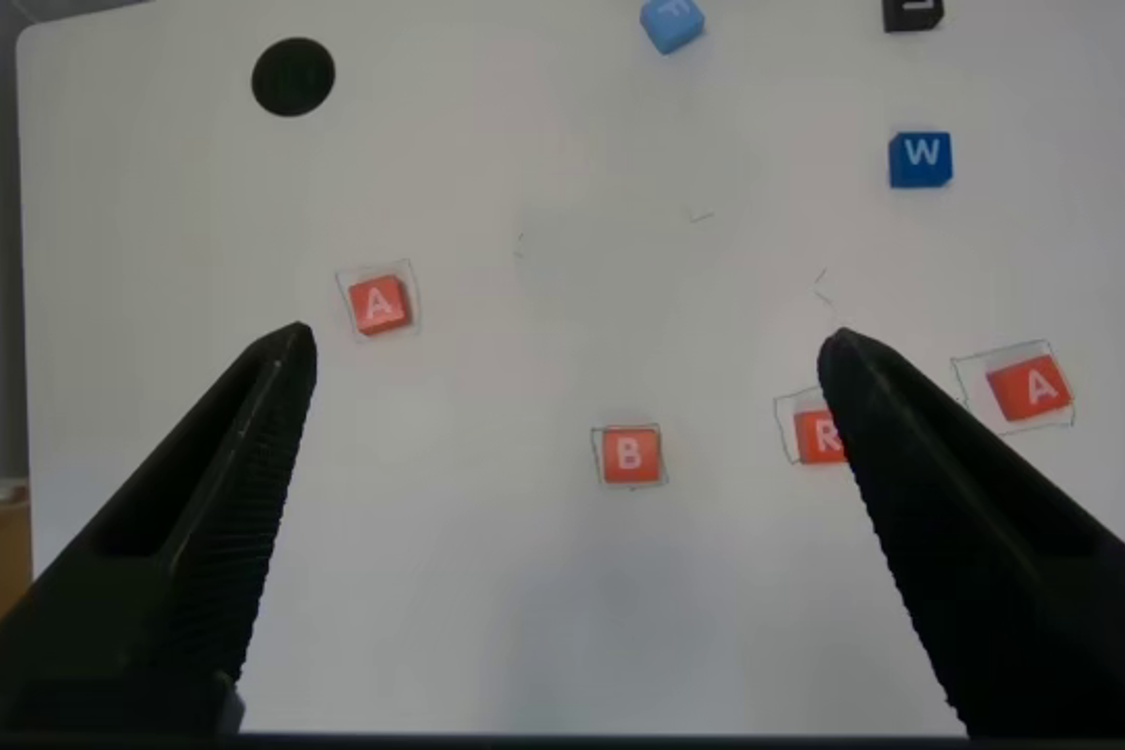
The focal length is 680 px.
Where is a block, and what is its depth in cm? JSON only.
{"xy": [1030, 386], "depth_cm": 37.4}
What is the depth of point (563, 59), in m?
0.442
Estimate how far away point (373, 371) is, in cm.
42.1
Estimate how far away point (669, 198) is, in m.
0.422
